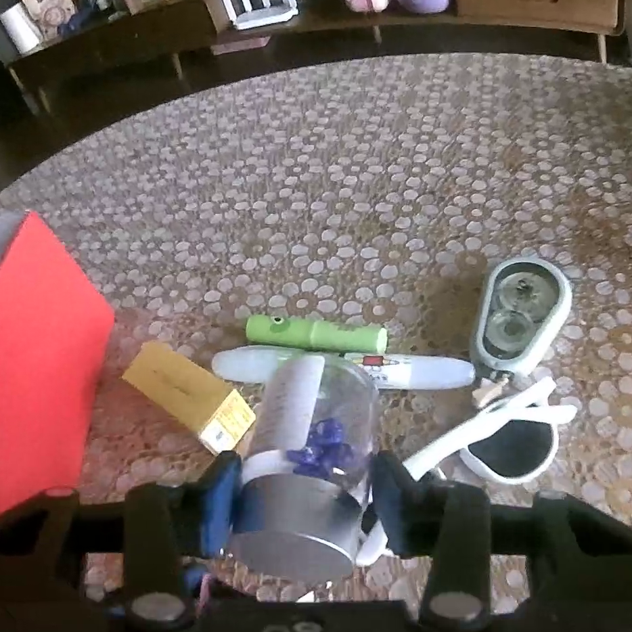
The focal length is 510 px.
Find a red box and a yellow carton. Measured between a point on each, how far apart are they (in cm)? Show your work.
Red box: pixel (1, 381), depth ≈ 22.6 cm
Yellow carton: pixel (192, 399), depth ≈ 25.0 cm
Gap in the image plane ≈ 10.1 cm
Depth gap = 25.0 - 22.6 = 2.4 cm
Distance = √(gap in the image plane² + depth gap²) = √(10.1² + 2.4²) = 10.4 cm
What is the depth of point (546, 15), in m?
1.129
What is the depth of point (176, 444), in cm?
27.5
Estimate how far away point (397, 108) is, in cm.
41.8
